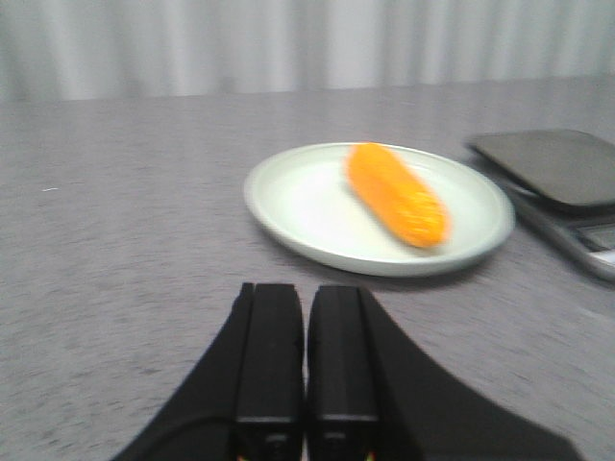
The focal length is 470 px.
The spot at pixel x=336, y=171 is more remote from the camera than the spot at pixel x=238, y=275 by 0.13 metres.
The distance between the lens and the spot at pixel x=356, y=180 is 0.39 metres.
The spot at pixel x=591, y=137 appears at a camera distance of 0.46 metres.
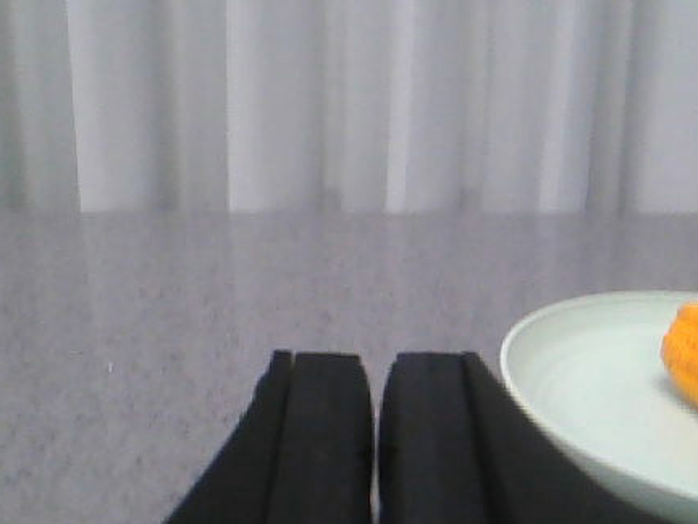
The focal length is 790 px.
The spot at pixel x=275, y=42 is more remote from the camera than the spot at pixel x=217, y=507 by 0.61 metres.
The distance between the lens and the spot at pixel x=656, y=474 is 0.31 metres.
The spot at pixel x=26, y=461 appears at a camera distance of 0.34 metres.
